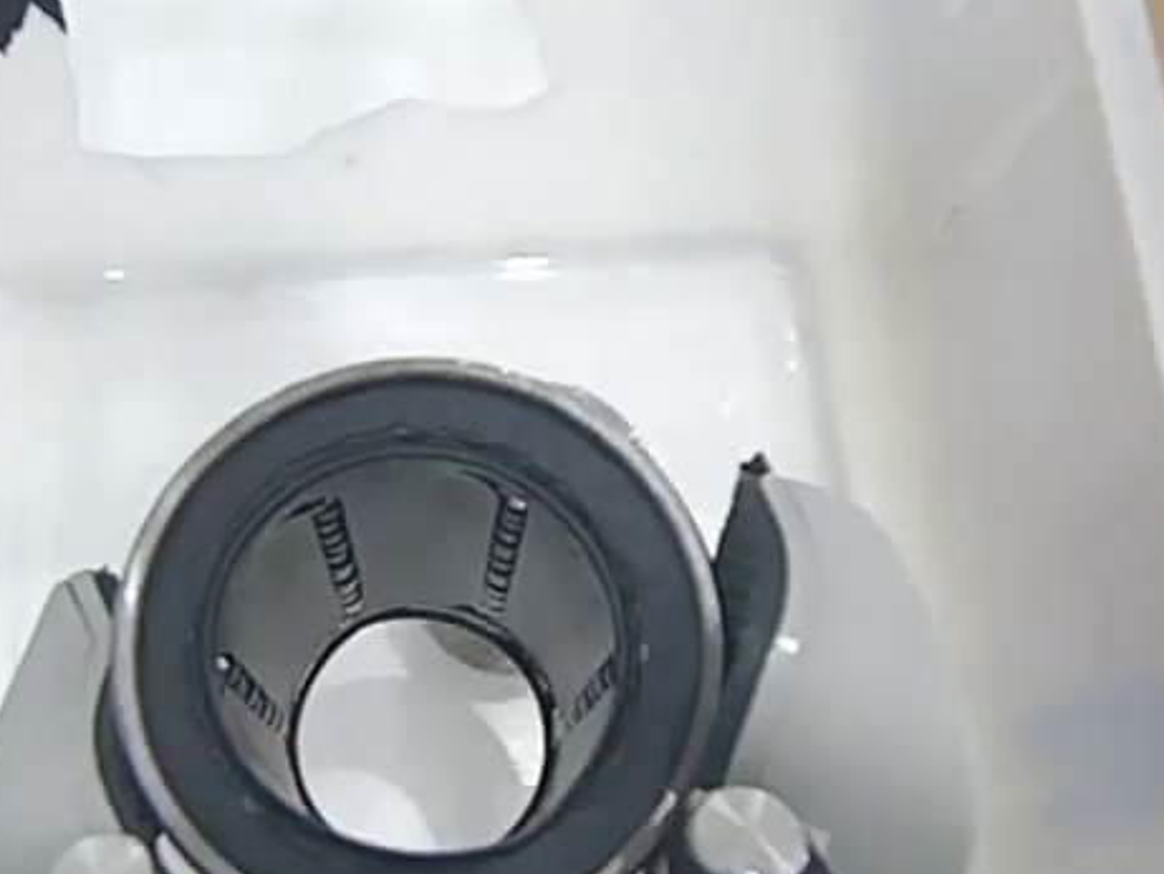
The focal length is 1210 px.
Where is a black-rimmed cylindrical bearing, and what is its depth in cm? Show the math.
Location: (417, 418)
Endpoints: (116, 645), (716, 678)
Size in pixels = sqrt((716 - 116)^2 + (678 - 645)^2) = 601 px
Real size: about 5.1 cm
Depth = focal length * real size / size in pixels = 1210 * 5.1 / 601 = 10.3 cm
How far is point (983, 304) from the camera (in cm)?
18.7
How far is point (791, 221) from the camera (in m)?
0.243
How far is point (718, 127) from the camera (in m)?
0.217
